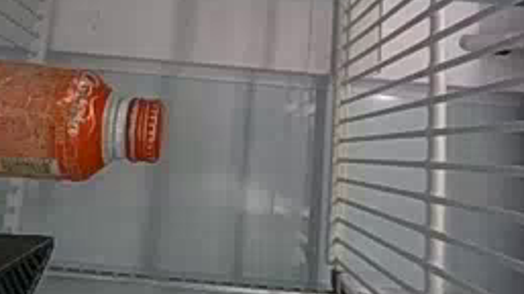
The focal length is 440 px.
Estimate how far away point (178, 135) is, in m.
0.409
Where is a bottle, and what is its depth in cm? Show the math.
Location: (17, 119)
Edge pixels: (36, 176), (44, 68)
Apparent size = √((44 - 36)² + (176 - 68)²) = 108 px
True size ≈ 5.9 cm
Distance from the camera = focal length × true size / apparent size = 440 × 5.9 / 108 = 24.0 cm
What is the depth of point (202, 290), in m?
0.354
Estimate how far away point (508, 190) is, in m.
0.408
